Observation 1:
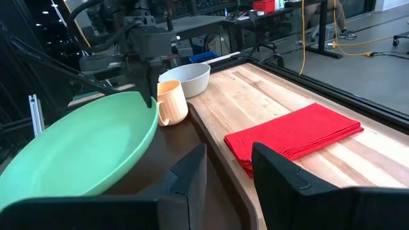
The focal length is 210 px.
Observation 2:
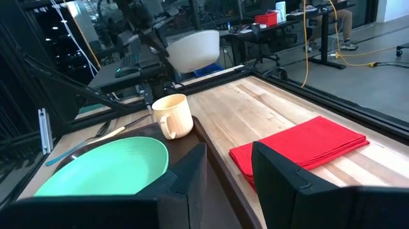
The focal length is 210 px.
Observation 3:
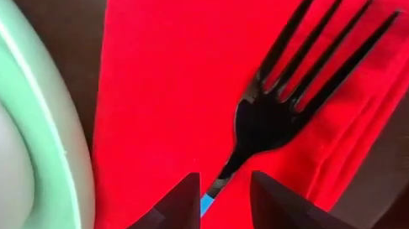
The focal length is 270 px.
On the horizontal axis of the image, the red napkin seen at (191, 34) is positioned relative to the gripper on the left.
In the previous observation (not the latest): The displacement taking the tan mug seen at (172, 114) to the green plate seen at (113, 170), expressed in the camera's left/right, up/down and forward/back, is 12.5cm left, 12.3cm down and 2.5cm back.
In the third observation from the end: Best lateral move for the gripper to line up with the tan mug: left.
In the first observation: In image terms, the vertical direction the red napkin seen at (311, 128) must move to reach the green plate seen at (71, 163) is down.
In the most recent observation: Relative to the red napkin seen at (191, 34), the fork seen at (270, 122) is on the right in the image.
